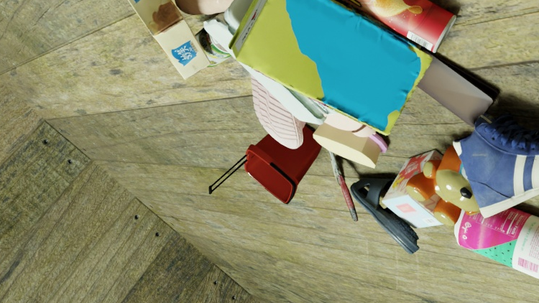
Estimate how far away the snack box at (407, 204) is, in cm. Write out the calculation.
Edge pixels: (418, 154), (418, 228)
Actual size parallel to the image plane ~ 12.1 cm
Apparent size = 228 - 154 = 74 px
Focal length ~ 660 px
Depth = focal length * actual size / apparent size = 660 * 12.1 / 74 = 107.9 cm
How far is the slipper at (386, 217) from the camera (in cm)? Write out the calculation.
Edge pixels: (353, 183), (418, 249)
Actual size parallel to the image plane ~ 16.9 cm
Apparent size = sqrt((418 - 353)**2 + (249 - 183)**2) = 93 px
Depth = focal length * actual size / apparent size = 660 * 16.9 / 93 = 119.9 cm
